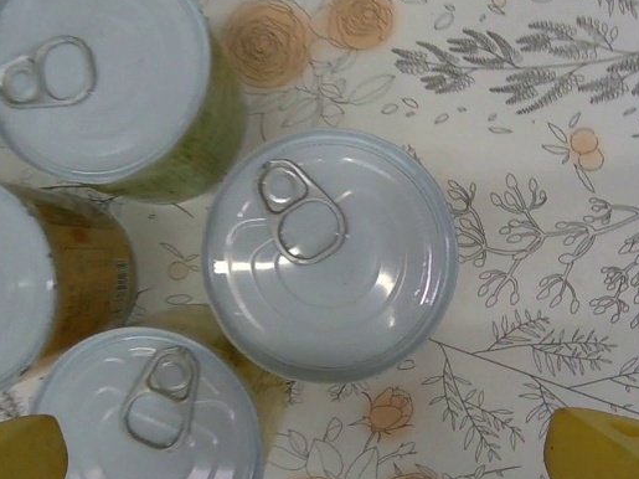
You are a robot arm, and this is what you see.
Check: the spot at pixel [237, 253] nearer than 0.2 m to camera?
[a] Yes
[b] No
a

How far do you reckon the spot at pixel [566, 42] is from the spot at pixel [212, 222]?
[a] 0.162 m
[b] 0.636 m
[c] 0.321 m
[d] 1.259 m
a

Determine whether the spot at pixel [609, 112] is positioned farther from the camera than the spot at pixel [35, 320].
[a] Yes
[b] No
a

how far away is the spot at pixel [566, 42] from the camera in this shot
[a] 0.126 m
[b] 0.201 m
b

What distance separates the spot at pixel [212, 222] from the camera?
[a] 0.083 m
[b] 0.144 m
b

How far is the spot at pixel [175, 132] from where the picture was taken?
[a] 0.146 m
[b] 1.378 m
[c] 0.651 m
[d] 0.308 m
a

